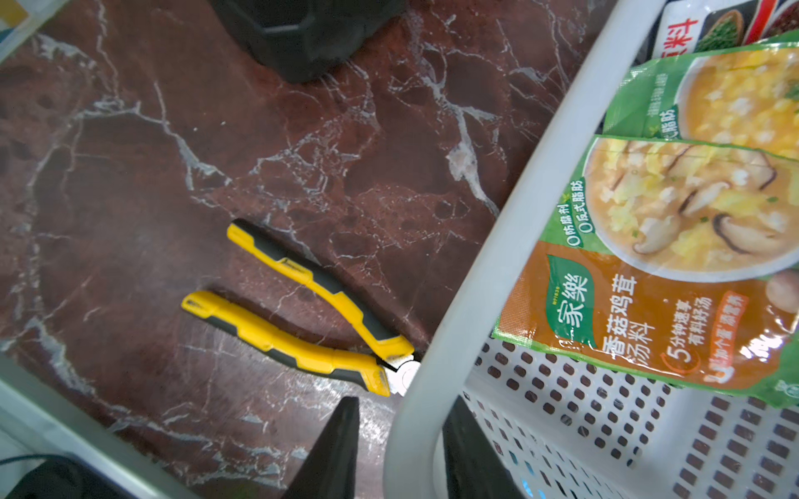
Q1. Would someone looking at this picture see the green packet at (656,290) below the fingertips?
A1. No.

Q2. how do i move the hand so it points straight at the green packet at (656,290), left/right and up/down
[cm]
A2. You point straight at the green packet at (656,290) after moving 13.5 centimeters right and 0.4 centimeters up.

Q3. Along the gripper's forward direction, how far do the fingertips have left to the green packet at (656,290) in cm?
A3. Moving straight along its axis, the tool tip reaches the level of the green packet at (656,290) after 5.9 centimeters.

